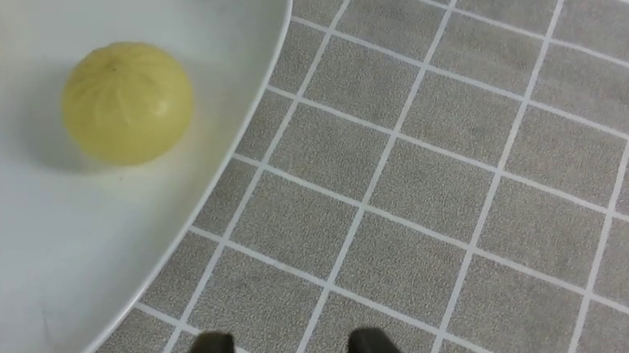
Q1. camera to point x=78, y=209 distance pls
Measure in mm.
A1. approx. 308 millimetres

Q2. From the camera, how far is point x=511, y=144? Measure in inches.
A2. approx. 13.4 inches

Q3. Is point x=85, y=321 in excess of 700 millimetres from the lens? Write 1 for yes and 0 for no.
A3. 0

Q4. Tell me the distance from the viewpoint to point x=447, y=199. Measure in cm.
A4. approx. 32.5 centimetres

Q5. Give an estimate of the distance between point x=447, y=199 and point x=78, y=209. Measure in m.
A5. approx. 0.162 metres

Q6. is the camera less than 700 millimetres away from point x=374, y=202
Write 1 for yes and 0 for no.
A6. 1

